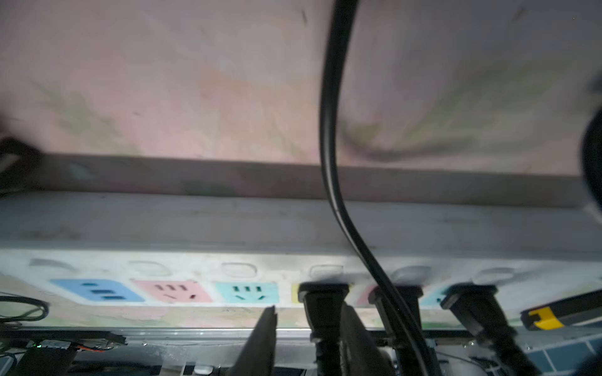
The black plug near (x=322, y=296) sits two centimetres from the gripper's fingertips.
